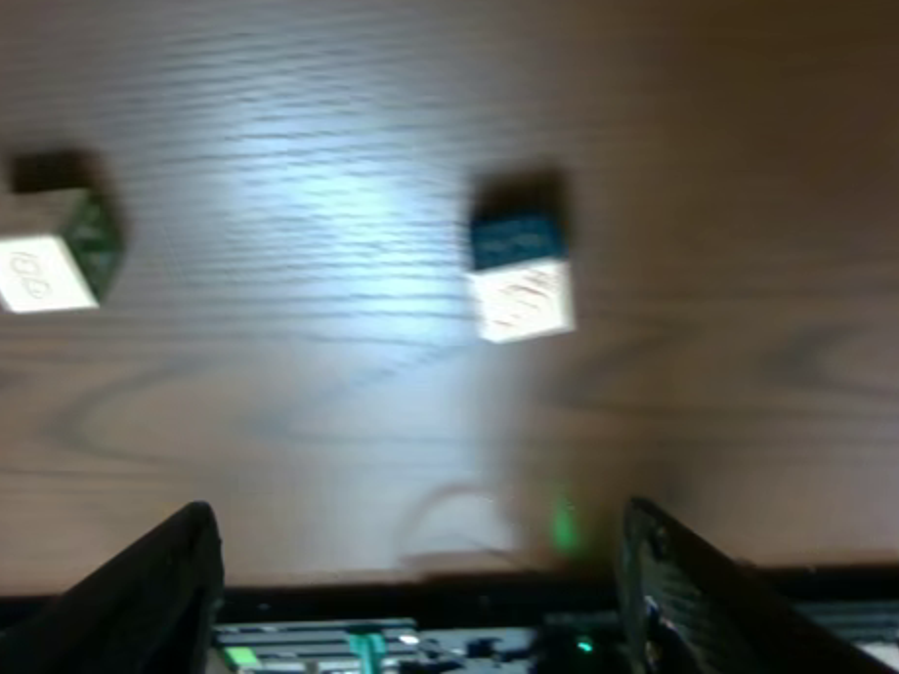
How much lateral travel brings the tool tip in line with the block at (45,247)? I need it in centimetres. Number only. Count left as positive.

11.2

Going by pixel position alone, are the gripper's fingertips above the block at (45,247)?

no

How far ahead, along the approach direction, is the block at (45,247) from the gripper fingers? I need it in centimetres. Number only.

11.3

